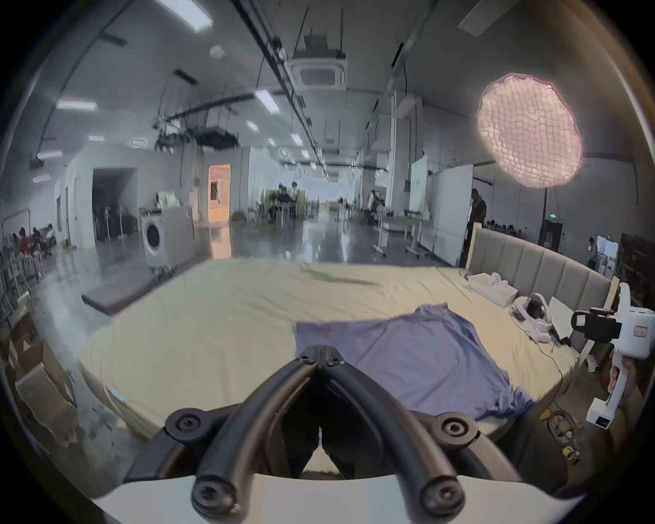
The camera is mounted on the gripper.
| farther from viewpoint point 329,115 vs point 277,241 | Point 329,115. |
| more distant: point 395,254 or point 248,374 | Point 395,254. |
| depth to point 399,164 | 5.5 m. |
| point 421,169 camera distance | 3.8 m. |
